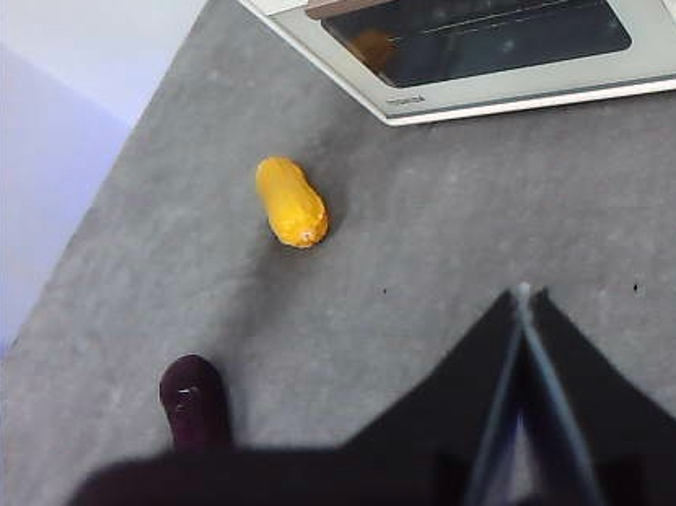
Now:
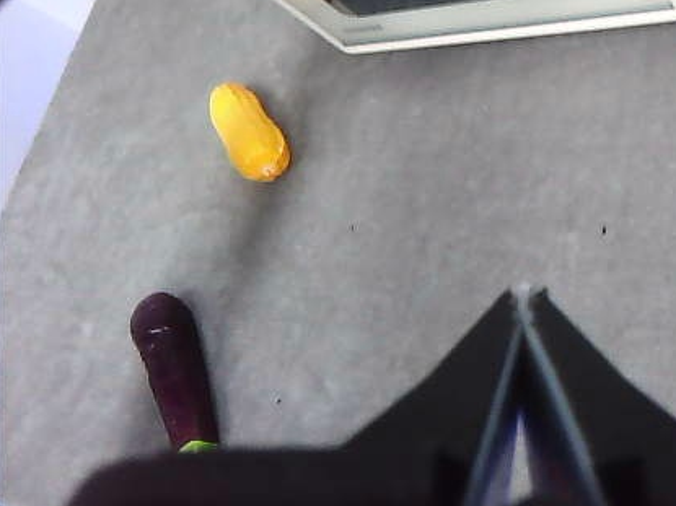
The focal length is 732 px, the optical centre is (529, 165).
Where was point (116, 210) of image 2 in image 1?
[156, 280]
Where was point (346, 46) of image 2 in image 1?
[388, 118]
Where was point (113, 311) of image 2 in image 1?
[143, 377]
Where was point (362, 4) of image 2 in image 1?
[406, 75]
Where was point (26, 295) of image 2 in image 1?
[60, 363]
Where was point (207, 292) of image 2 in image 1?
[238, 356]
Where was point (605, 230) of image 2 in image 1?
[636, 287]
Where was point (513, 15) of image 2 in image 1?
[549, 83]
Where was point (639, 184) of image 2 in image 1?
[671, 242]
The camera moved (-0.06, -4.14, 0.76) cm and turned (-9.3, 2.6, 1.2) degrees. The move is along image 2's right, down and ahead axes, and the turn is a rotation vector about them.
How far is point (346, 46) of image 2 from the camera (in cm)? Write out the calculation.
In image 1: (388, 118)
Lens distortion: small
With the camera's turn undone = (388, 118) rotated by (9.3, -2.6, -1.2) degrees = (347, -1)
Parallax in y = -1 - 46 = -47 px
Pixels from centre = -1 - 165 = -166 px
Depth = (focal length × move down - pixels from centre × move ahead) / parallax = (732 × (-4.14) - (-166) × 0.76) / (-47) = (-3030.48 - (-126.16)) / (-47) = -2904.32 / (-47) = 61.8 cm
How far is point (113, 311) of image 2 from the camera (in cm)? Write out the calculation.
In image 1: (143, 377)
Lens distortion: small
With the camera's turn undone = (143, 377) rotated by (9.3, -2.6, -1.2) degrees = (117, 265)
Parallax in y = 265 - 311 = -46 px
Pixels from centre = 265 - 165 = 100 px
Depth = (focal length × move down - pixels from centre × move ahead) / parallax = (732 × (-4.14) - 100 × 0.76) / (-46) = (-3030.48 - 76) / (-46) = -3106.48 / (-46) = 67.5 cm
